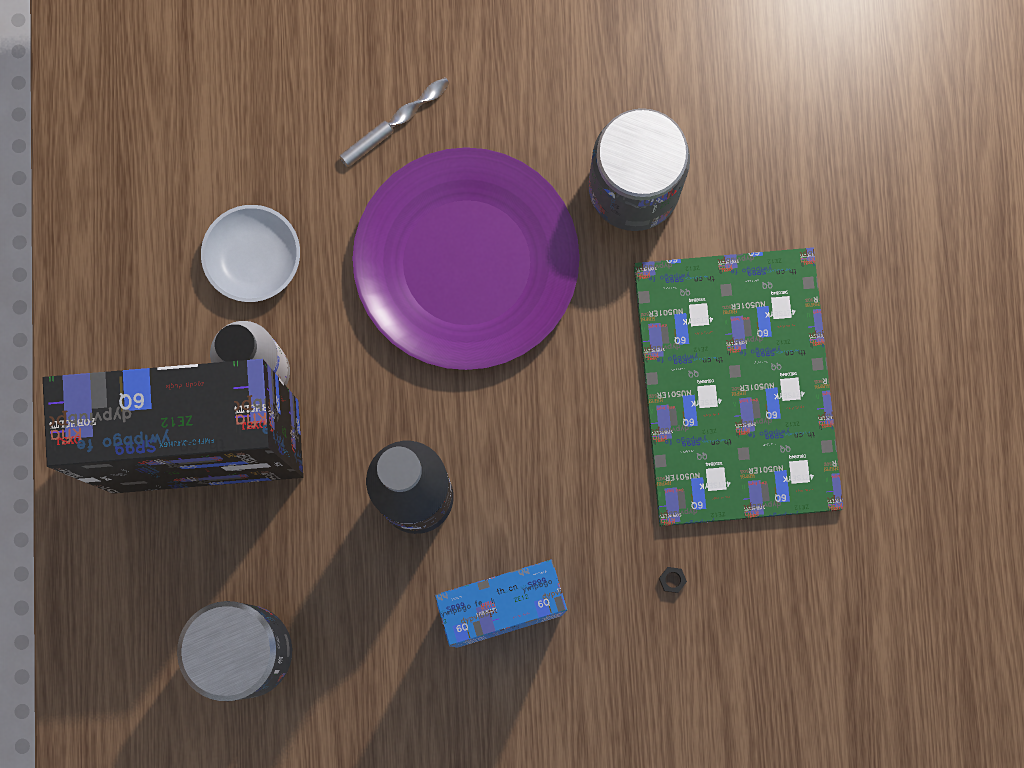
Comparing the bowl at pixel (250, 253) and the box at pixel (173, 426), the smaller distance from the camera belongs to the box.
Relative to the camera, the plate at pixel (466, 258) sits at a depth of 1.55 m.
The distance of the point at (278, 257) from the plate at pixel (466, 258) is about 0.16 m.
The straight-line distance between the box at pixel (173, 426) and the bowl at pixel (250, 253) is 0.27 m.
From the look of it, the point at (176, 474) is 1.43 m from the camera.
The depth of the point at (278, 257) is 1.55 m.
The distance between the lens and the point at (647, 327) is 1.53 m.
